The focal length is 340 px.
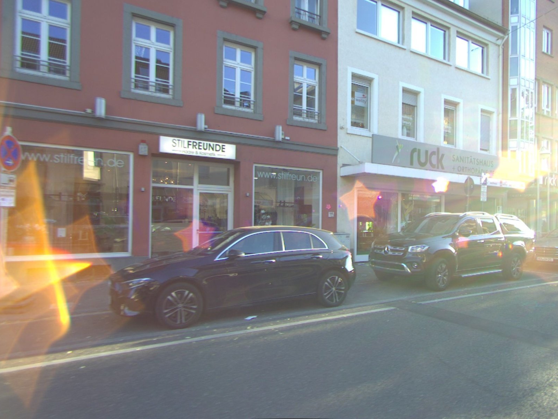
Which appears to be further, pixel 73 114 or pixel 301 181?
pixel 301 181

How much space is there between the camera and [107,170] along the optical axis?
1268cm

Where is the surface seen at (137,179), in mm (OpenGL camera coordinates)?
(-3523, 708, -8784)

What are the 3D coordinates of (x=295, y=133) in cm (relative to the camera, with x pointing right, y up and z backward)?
(53, 230, -1082)

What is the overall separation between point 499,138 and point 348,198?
943 centimetres

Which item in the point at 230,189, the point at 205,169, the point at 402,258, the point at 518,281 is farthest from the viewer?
the point at 205,169

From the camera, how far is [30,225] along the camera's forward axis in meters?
8.15

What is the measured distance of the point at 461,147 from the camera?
14.6 meters

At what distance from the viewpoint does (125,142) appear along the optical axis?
28.4 feet

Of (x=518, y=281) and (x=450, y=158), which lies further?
(x=450, y=158)

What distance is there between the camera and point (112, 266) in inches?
336

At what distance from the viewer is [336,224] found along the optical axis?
38.0ft

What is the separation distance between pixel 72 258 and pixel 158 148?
3.19 meters

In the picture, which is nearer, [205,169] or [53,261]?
[53,261]

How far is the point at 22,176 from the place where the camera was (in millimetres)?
11226

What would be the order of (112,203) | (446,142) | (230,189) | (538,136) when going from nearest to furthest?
(230,189)
(112,203)
(446,142)
(538,136)

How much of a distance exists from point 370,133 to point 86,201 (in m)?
8.12

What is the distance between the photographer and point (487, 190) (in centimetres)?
1467

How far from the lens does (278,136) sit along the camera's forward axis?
1029 cm

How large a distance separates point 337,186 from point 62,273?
26.4ft

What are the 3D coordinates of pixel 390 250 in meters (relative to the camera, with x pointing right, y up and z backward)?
(2.62, -0.92, -7.95)

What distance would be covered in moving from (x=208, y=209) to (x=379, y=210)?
13610 mm

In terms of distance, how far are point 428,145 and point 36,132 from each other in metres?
11.3
